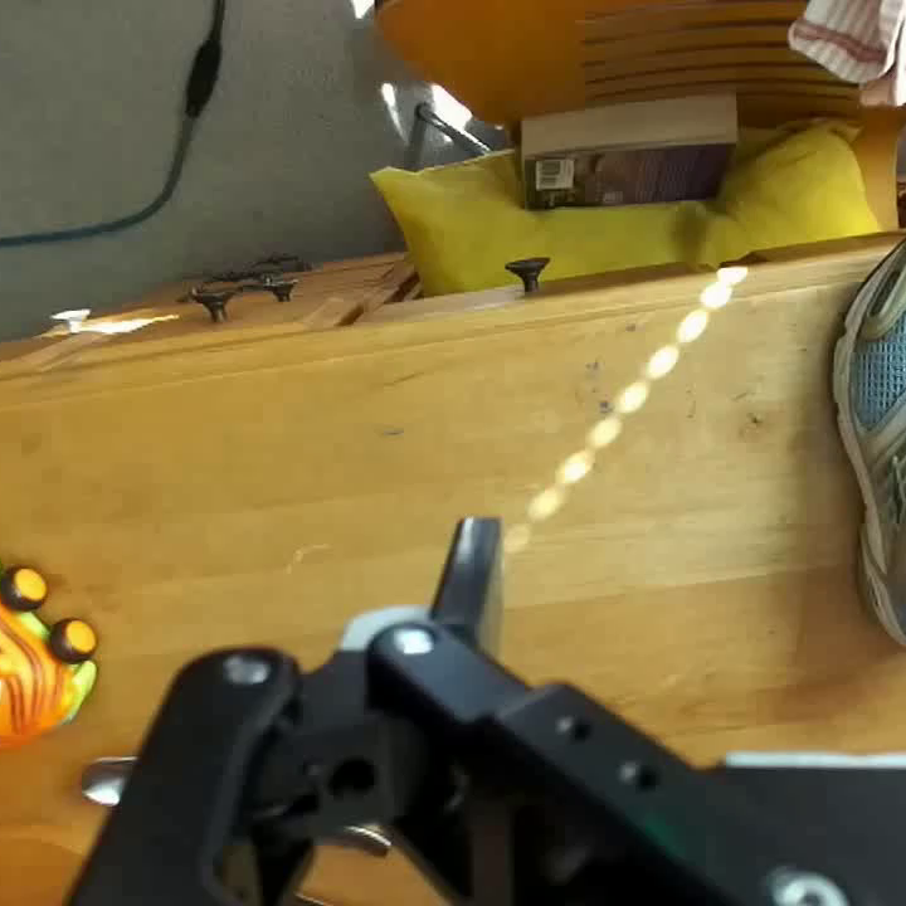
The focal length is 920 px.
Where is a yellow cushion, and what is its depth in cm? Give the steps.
Position in the image: (792, 199)
Opposite edges: (402, 230), (862, 182)
Size in the image = √((862 - 402)² + (230 - 182)²) = 462 px
Physical size ≈ 40.1 cm
Distance = focal length × physical size / size in the image = 920 × 40.1 / 462 = 79.9 cm
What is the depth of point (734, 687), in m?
0.62
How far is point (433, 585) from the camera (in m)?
0.59
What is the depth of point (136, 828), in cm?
8.4
